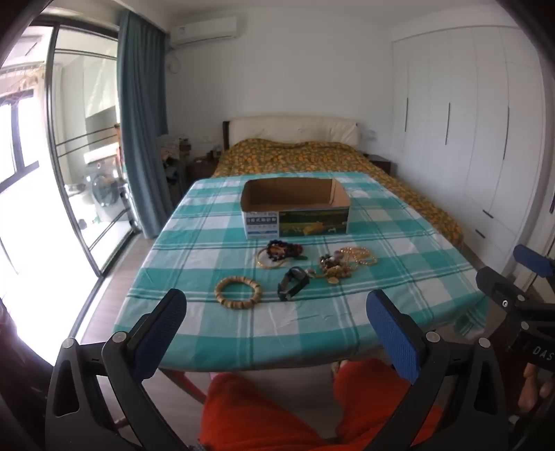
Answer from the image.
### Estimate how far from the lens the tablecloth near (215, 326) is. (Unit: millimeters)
Around 332 mm.

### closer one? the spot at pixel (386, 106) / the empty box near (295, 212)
The empty box near (295, 212).

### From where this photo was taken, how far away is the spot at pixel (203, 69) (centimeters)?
Around 204.4 cm.

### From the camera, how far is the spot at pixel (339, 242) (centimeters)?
Around 54.0 cm.

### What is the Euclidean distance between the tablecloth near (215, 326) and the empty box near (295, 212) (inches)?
Around 12.6 in.

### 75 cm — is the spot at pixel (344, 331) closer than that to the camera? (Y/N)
Y.

